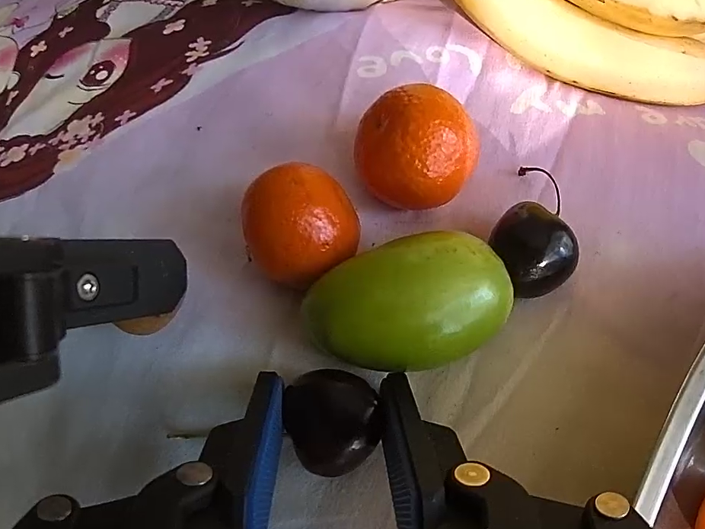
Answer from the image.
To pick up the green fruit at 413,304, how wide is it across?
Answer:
3.3 centimeters.
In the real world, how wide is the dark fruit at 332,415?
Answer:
2.3 centimeters.
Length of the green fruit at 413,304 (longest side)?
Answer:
5.4 centimeters.
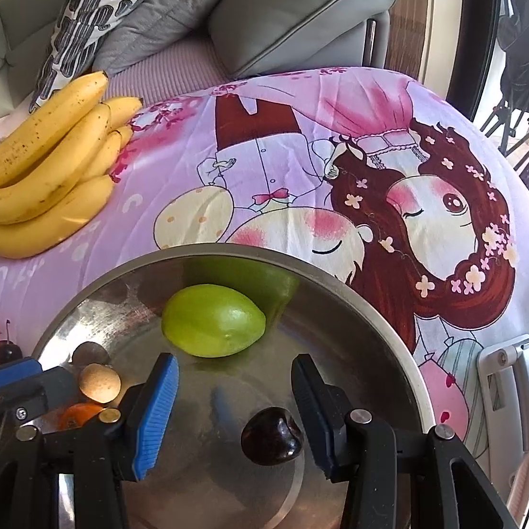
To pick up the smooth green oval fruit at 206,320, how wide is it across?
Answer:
3.7 centimeters.
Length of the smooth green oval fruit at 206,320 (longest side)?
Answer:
5.5 centimeters.
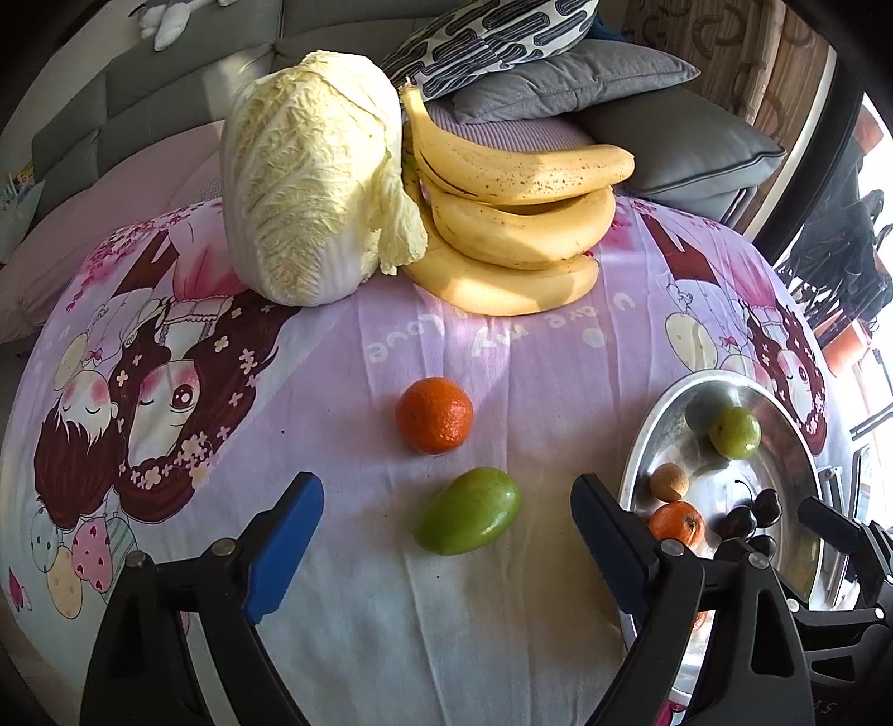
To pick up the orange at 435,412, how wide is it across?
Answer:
3.9 centimeters.
